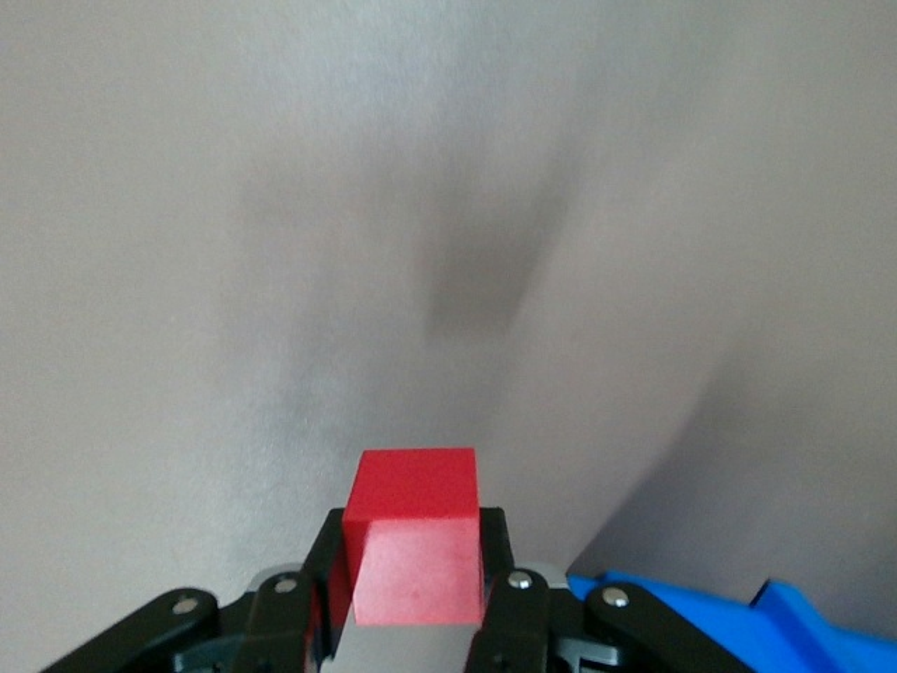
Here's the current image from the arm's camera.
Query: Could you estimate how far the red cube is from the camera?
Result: 14cm
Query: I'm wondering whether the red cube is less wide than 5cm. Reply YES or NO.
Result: YES
